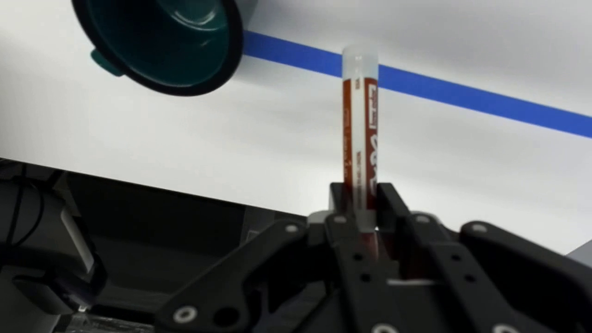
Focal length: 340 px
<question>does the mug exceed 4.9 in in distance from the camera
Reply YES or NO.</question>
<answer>YES.</answer>
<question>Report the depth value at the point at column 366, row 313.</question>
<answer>2.9 in.</answer>
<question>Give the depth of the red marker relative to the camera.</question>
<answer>6.3 in.</answer>
